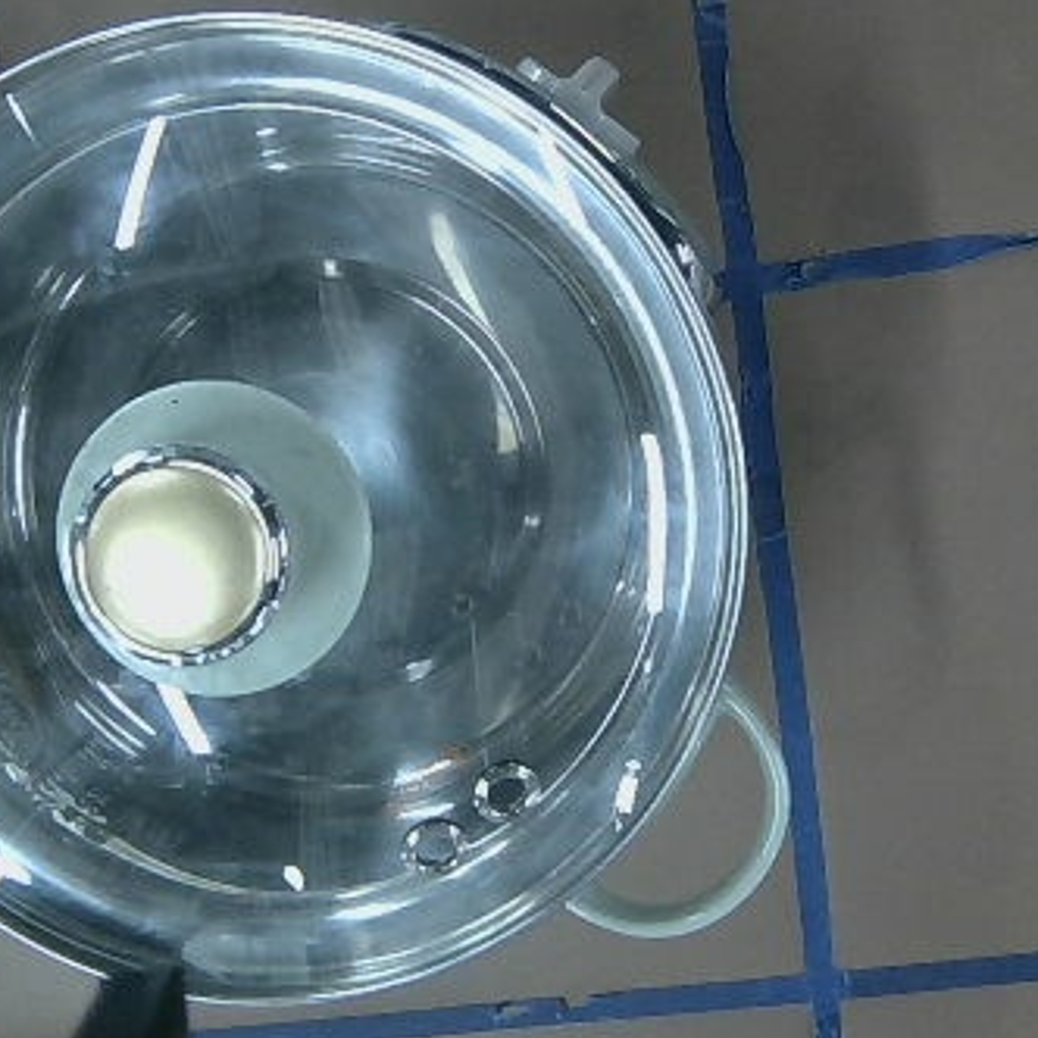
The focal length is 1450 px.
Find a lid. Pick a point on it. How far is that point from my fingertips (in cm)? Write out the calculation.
Where the fingertips would meet: at (623, 999), depth ~ 16.0 cm
Lid: at (448, 342), depth ~ 36.6 cm
Forward = object depth - fingertip depth = 36.6 - 16.0 = 20.6 cm
Right of the fingertips ~ -3.0 cm
Down from the fingertips ~ -8.9 cm
Total distance = sqrt(forward**2 + right**2 + down**2) = sqrt(20.6**2 + (-3.0)**2 + (-8.9)**2) = 22.6 cm
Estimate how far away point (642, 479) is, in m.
0.350
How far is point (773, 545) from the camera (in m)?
0.475
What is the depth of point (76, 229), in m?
0.361
